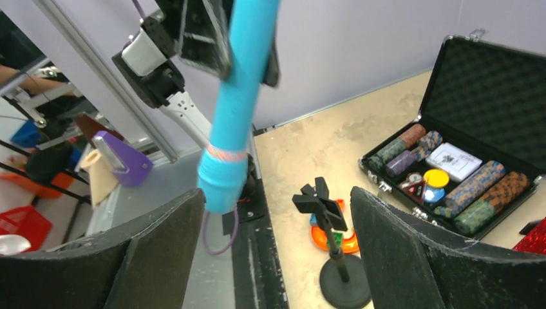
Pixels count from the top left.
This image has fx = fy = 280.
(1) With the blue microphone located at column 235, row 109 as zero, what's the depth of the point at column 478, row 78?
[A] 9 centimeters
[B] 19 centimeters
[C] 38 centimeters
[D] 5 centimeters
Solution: C
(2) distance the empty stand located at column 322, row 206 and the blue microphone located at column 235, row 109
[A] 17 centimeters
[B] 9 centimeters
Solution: A
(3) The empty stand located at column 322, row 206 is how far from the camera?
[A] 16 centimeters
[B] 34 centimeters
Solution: B
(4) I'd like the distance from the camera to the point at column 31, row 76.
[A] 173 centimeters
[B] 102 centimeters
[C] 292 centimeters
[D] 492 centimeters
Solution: B
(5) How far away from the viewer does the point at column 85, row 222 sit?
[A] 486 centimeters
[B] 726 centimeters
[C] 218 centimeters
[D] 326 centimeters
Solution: C
